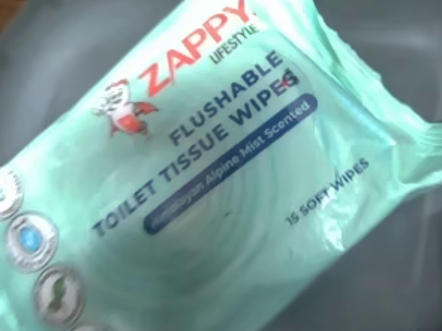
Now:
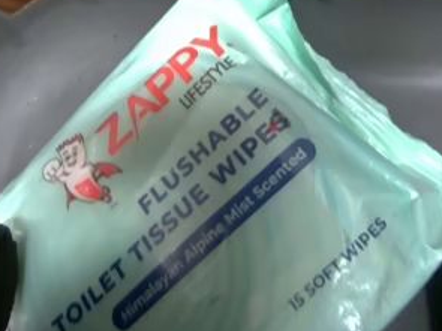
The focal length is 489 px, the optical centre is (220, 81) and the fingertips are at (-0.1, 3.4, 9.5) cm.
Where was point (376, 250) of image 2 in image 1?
[358, 183]
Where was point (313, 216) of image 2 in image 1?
[311, 154]
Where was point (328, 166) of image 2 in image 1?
[326, 117]
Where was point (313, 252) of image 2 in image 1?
[309, 182]
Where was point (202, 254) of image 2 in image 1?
[219, 178]
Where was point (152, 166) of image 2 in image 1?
[183, 108]
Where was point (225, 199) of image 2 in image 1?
[241, 138]
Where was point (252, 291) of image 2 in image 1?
[258, 209]
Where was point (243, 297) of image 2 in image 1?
[250, 213]
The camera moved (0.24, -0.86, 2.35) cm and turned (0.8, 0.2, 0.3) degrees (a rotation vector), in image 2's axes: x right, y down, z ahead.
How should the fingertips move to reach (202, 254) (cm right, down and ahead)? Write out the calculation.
Same point in image 1: (219, 178)
Lens distortion: small
Corrected for the turn = (219, 178) rotated by (-0.8, -0.2, -0.3) degrees = (218, 185)
Shift in y = 185 - 254 = -69 px
Pixels from centre = 185 - 81 = 104 px
Depth = (focal length * move down - pixels from centre * move ahead) / shift = (489 * (-0.86) - 104 * 2.35) / (-69) = (-420.54 - 244.4) / (-69) = -664.94 / (-69) = 9.6 cm
Right of the camera = (x - centre x) * depth / focal length = (202 - 220) * 9.6 / 489 = -0.4 cm
Down from the camera = (y - centre y) * depth / focal length = (254 - 81) * 9.6 / 489 = 3.4 cm
From the fingertips = (right, down, depth) - fingertips = (-0.4, 3.4, 9.6) - (-0.1, 3.4, 9.5) = (-0.3, 0.0, 0.1) cm
Between the fingers? yes
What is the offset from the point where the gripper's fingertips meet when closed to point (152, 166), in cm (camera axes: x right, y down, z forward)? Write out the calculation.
Same point in image 1: (183, 108)
Lens distortion: small
Corrected for the turn = (183, 108) rotated by (-0.8, -0.2, -0.3) degrees = (181, 115)
Shift in y = 115 - 166 = -51 px
Pixels from centre = 115 - 81 = 34 px
Depth = (focal length * move down - pixels from centre * move ahead) / shift = (489 * (-0.86) - 34 * 2.35) / (-51) = (-420.54 - 79.9) / (-51) = -500.44 / (-51) = 9.8 cm
Right of the camera = (x - centre x) * depth / focal length = (152 - 220) * 9.8 / 489 = -1.4 cm
Down from the camera = (y - centre y) * depth / focal length = (166 - 81) * 9.8 / 489 = 1.7 cm
From the fingertips = (right, down, depth) - fingertips = (-1.4, 1.7, 9.8) - (-0.1, 3.4, 9.5) = (-1.3, -1.7, 0.3) cm
Between the fingers? maybe
